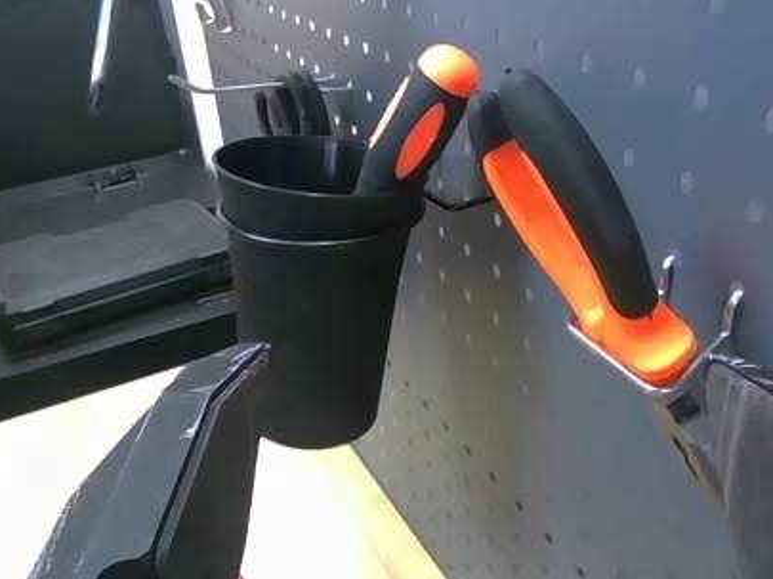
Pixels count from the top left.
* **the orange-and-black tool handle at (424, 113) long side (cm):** 6
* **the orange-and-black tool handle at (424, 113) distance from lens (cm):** 26
